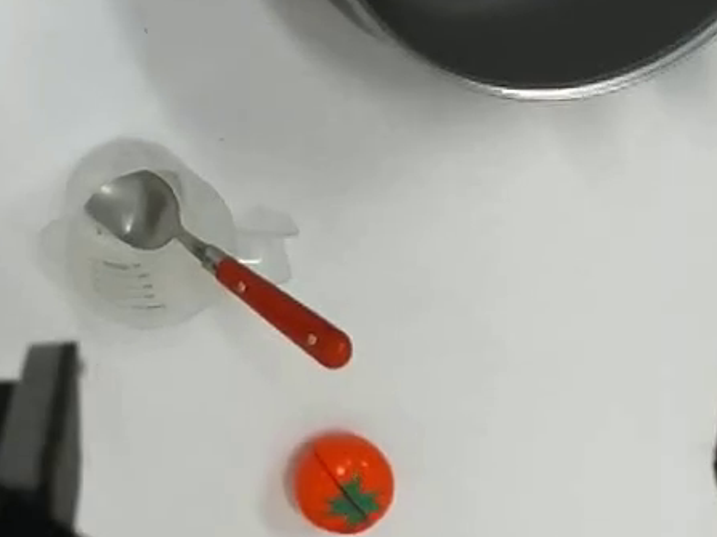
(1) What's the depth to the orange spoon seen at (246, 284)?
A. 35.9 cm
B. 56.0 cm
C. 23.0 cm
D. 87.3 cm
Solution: B. 56.0 cm
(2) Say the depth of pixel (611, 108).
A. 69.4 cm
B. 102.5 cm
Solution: A. 69.4 cm
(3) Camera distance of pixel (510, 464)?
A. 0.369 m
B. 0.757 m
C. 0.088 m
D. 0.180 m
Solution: B. 0.757 m
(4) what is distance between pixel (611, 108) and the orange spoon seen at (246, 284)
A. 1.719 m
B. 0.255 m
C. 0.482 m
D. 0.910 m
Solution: B. 0.255 m
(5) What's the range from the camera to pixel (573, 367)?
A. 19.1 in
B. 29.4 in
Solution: B. 29.4 in
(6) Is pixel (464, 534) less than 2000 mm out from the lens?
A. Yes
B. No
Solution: A. Yes
